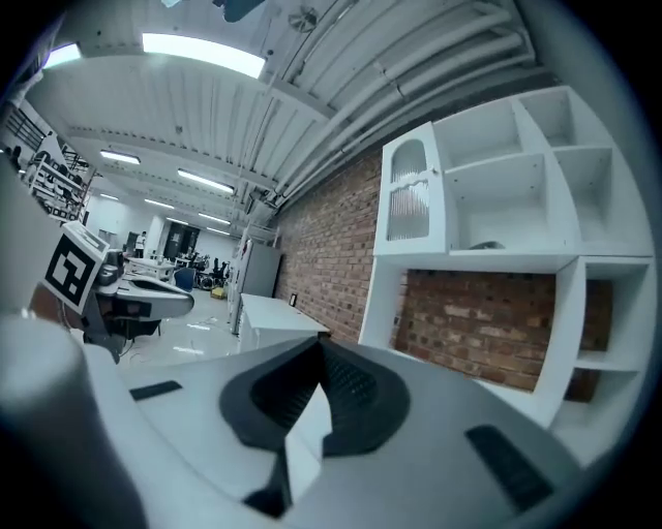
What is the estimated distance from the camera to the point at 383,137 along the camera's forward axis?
1240 mm

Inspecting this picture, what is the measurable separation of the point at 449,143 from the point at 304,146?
6.425 ft

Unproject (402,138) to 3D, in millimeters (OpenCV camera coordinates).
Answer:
(411, -646, 635)

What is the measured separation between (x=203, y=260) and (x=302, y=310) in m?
4.502

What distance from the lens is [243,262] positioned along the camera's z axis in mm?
2287

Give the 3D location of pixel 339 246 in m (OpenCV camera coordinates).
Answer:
(0.145, -0.150, 1.432)

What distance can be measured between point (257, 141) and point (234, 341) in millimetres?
2969

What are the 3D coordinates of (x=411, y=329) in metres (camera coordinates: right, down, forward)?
(0.463, 0.355, 0.730)

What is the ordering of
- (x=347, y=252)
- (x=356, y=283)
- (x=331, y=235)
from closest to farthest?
(x=356, y=283) < (x=347, y=252) < (x=331, y=235)

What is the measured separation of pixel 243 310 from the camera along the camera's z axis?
173.5 cm

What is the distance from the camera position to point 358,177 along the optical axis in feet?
4.701

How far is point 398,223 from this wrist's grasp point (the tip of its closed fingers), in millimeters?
619

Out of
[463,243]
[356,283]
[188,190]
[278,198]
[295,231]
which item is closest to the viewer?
[463,243]

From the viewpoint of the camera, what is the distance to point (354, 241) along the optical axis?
1281 mm

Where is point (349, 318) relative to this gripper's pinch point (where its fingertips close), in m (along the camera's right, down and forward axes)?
(0.194, 0.370, 1.016)

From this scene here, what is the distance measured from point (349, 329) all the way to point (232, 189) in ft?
10.536

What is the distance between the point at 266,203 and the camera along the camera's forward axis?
10.279 feet

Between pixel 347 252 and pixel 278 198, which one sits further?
pixel 278 198

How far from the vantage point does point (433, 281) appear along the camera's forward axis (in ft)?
2.280

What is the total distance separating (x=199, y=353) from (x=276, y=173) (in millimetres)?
3075

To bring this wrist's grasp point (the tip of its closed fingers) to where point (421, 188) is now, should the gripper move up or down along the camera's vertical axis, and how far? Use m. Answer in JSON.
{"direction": "up", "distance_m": 0.350}

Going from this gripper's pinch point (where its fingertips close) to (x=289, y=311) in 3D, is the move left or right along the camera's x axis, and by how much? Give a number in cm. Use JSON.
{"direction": "left", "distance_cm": 37.2}

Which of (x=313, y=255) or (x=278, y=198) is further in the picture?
(x=278, y=198)

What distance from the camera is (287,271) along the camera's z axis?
2358 mm

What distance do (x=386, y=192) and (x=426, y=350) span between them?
80.1 cm

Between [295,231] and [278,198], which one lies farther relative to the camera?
[278,198]

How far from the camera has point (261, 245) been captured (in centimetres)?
239.3
